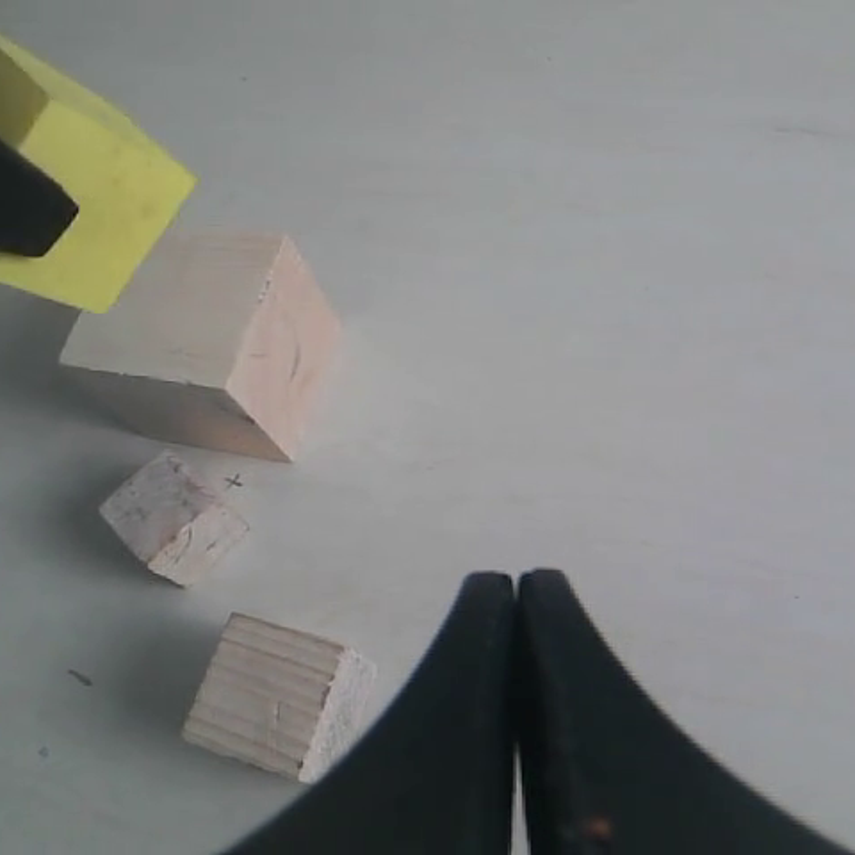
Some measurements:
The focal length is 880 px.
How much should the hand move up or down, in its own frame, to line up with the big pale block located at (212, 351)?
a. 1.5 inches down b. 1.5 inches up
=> a
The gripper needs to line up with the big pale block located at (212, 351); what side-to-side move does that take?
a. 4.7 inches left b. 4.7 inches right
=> a
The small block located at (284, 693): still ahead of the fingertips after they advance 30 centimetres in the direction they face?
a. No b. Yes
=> a
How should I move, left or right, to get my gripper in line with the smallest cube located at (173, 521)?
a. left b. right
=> a
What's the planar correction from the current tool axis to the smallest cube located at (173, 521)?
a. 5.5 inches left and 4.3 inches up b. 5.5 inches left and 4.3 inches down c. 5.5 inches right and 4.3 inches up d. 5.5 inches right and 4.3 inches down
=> b
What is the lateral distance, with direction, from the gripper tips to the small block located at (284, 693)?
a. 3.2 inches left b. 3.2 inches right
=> a
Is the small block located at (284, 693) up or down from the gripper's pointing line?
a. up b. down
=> b
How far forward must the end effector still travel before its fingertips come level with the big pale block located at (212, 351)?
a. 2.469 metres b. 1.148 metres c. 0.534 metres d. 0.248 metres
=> d
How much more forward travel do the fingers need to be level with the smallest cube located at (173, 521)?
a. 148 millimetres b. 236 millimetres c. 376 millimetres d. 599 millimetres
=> b
